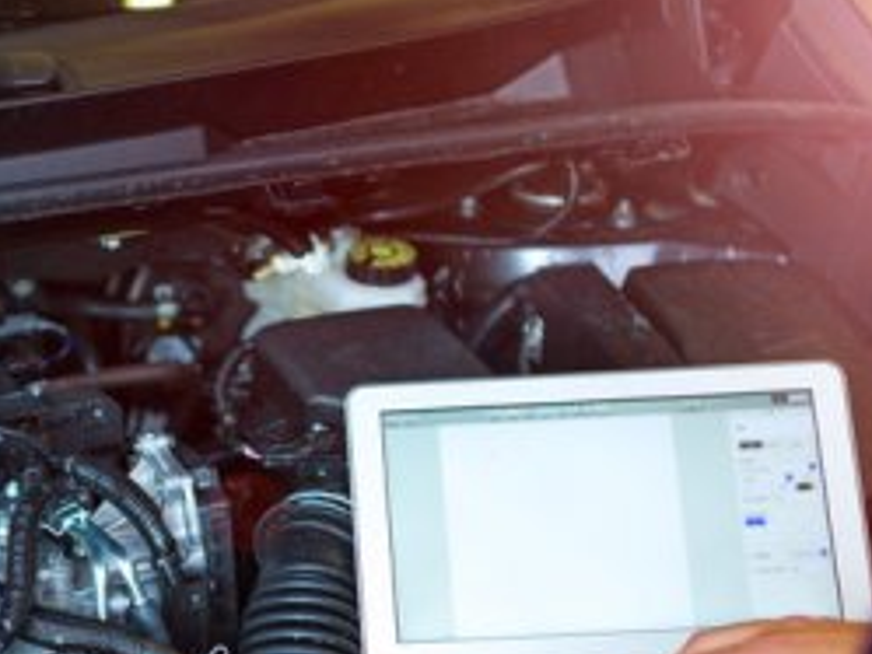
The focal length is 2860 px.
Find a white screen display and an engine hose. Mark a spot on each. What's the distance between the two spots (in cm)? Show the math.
White screen display: pixel (607, 515), depth ≈ 187.4 cm
Engine hose: pixel (61, 627), depth ≈ 181.1 cm
Difference across the image ≈ 36.5 cm
Depth difference = 187.4 - 181.1 = 6.3 cm
Straight-line distance = √(difference across the image² + depth difference²) = √(36.5² + 6.3²) = 37.0 cm
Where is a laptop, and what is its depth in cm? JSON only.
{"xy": [586, 589], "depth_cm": 186.1}
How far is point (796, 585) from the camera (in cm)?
187.0
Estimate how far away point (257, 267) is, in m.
2.19
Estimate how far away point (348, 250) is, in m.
2.21
